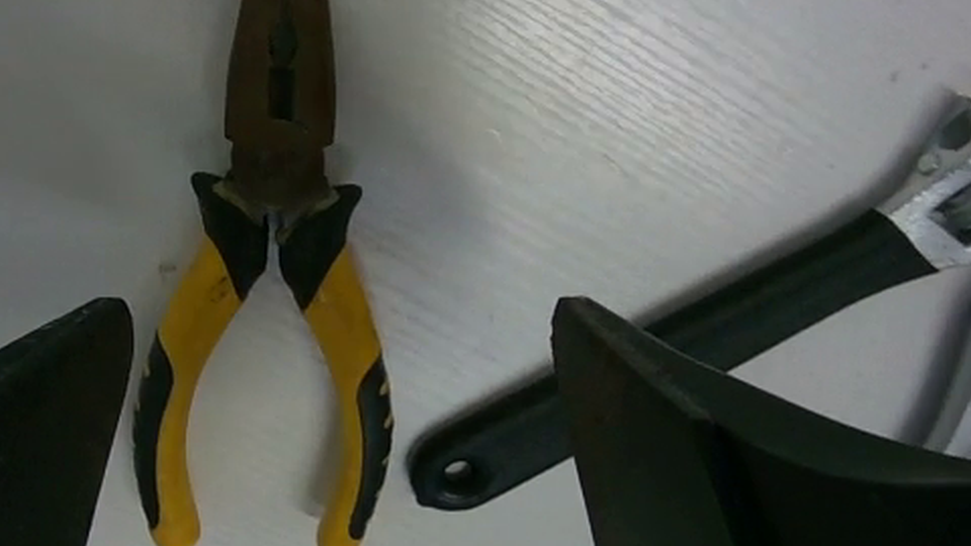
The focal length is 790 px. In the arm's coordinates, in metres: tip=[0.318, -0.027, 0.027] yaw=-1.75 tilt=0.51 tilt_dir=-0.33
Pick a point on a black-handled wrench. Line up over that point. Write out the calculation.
Black-handled wrench: at (945, 217)
Going straight down, the gripper lands at: (335, 279)
Gap right in the picture ~ 0.138 m
Gap up in the picture ~ 0.007 m
Picture right, in the arm's axes = (cos(yaw), sin(yaw)) = (cos(-1.75), sin(-1.75)) = (-0.178, -0.984)
Picture up, in the arm's axes = (-sin(yaw), cos(yaw)) = (0.984, -0.178)
Move = gap right * picture right + gap up * picture up = 0.138 * (-0.178, -0.984) + 0.007 * (0.984, -0.178) = (-0.018, -0.137) m
Goal = tip + move = (0.318, -0.027) + (-0.018, -0.137) = (0.300, -0.164) m
Length of the move = sqrt((-0.018)**2 + (-0.137)**2) = 0.138 m
Lined up to begin with (within 0.02 m)? 0.138 >= 0.02, so no
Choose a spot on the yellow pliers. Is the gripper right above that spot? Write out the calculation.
Yellow pliers: at (280, 100)
Going straight down, the gripper lands at: (335, 279)
Gap right in the picture ~ -0.010 m
Gap up in the picture ~ 0.038 m
Picture right, in the arm's axes = (cos(yaw), sin(yaw)) = (cos(-1.75), sin(-1.75)) = (-0.178, -0.984)
Picture up, in the arm's axes = (-sin(yaw), cos(yaw)) = (0.984, -0.178)
Move = gap right * picture right + gap up * picture up = -0.010 * (-0.178, -0.984) + 0.038 * (0.984, -0.178) = (0.039, 0.003) m
Goal = tip + move = (0.318, -0.027) + (0.039, 0.003) = (0.357, -0.024) m
Length of the move = sqrt(0.039**2 + 0.003**2) = 0.039 m
Lined up (within 0.02 m)? 0.039 >= 0.02, so no
